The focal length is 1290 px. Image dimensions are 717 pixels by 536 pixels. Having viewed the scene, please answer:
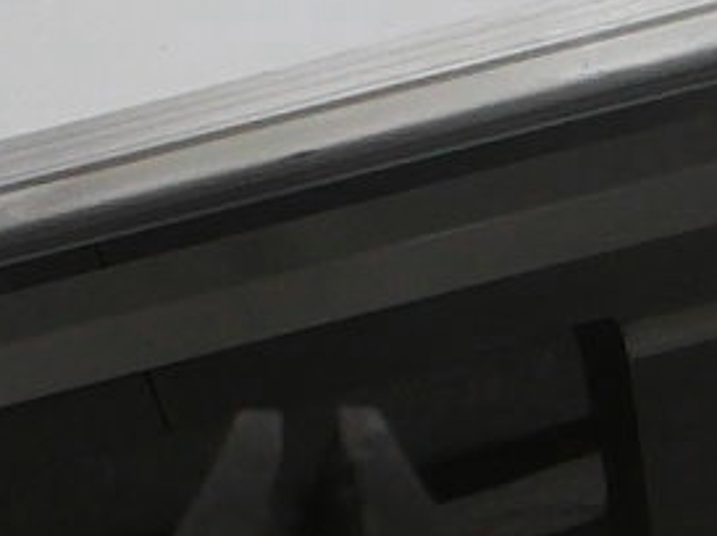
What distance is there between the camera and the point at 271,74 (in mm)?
243

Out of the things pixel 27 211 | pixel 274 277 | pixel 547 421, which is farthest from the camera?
pixel 547 421

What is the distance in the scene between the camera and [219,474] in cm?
10.0

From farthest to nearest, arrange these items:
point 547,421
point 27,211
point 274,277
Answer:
point 547,421
point 274,277
point 27,211

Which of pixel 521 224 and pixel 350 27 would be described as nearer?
pixel 350 27

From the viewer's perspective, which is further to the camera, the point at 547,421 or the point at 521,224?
the point at 547,421

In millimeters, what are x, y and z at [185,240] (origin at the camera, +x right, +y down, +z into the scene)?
(-34, -5, 250)

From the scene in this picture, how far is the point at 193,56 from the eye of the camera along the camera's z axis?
244 millimetres

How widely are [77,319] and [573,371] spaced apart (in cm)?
14.7

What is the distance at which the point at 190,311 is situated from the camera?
0.277 metres

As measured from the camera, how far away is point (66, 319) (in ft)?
0.870

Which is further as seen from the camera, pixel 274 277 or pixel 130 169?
pixel 274 277

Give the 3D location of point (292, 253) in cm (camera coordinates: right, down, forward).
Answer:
(-1.4, -0.3, 26.7)

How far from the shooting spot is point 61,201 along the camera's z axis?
0.237m

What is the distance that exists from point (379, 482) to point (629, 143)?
0.567 feet

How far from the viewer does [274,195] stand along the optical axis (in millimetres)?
244

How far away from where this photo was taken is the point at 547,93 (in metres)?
0.236

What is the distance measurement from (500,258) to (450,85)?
0.075 metres

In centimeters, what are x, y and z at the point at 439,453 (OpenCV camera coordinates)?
(2.2, 5.1, 36.5)

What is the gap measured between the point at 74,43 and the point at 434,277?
0.342 ft

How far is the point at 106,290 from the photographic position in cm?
25.9

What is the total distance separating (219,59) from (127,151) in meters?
0.025

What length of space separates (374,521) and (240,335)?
0.678 ft
